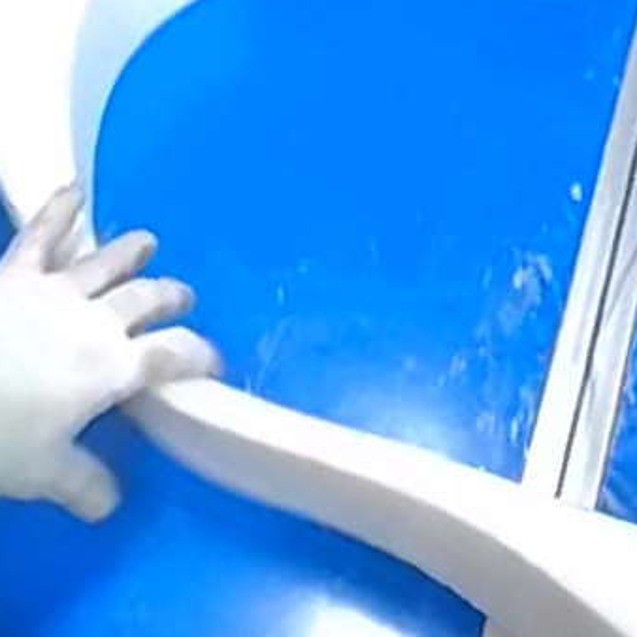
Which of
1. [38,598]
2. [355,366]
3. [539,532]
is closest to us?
[539,532]

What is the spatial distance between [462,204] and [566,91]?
0.422 ft

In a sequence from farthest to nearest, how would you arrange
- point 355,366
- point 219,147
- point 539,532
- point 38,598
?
point 219,147 → point 355,366 → point 38,598 → point 539,532

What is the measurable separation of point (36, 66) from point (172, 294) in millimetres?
177

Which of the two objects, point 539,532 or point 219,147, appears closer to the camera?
point 539,532

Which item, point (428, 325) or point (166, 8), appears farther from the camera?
point (166, 8)

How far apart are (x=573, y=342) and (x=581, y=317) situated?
18 mm

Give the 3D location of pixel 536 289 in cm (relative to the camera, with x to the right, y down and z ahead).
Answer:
(13.5, -1.9, 71.7)

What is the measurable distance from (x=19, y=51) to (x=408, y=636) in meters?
0.390

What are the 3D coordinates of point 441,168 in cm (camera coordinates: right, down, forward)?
(8.4, -10.2, 77.7)

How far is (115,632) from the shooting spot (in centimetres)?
60.4

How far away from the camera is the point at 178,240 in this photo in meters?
0.728

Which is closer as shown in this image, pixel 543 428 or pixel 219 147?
pixel 543 428

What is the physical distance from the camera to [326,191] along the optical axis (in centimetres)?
76.8

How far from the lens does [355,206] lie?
2.495 feet

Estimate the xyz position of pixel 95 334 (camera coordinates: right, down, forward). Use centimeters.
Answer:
(-10.1, 0.6, 53.8)

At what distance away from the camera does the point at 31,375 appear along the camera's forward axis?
0.504m

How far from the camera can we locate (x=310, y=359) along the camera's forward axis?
2.272ft

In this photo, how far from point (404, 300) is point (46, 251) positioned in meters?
0.239

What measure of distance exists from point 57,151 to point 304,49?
0.820 feet

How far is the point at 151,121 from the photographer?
0.783 metres

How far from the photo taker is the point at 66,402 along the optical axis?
0.511 m

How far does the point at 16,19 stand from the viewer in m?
0.684
